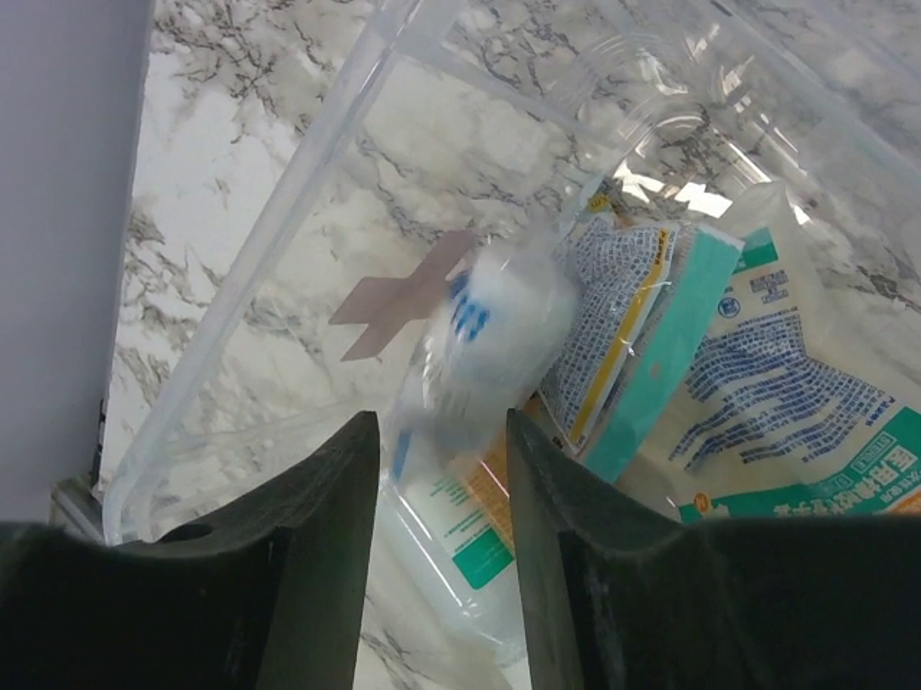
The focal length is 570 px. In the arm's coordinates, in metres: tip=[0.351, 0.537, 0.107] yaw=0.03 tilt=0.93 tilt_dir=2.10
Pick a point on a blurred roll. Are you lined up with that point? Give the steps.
Blurred roll: at (490, 338)
Going straight down, the gripper lands at: (494, 404)
Gap right in the picture ≈ 0.005 m
Gap up in the picture ≈ 0.021 m
Picture right, in the arm's axes = (cos(yaw), sin(yaw)) = (cos(0.03), sin(0.03)) = (1.000, 0.030)
Picture up, in the arm's axes = (-sin(yaw), cos(yaw)) = (-0.030, 1.000)
Move = gap right * picture right + gap up * picture up = 0.005 * (1.000, 0.030) + 0.021 * (-0.030, 1.000) = (0.004, 0.021) m
Goal = tip + move = (0.351, 0.537) + (0.004, 0.021) = (0.355, 0.558) m
Distance to move = sqrt(0.004^2 + 0.021^2) = 0.021 m
Lined up (within 0.02 m)? 0.021 >= 0.02, so no
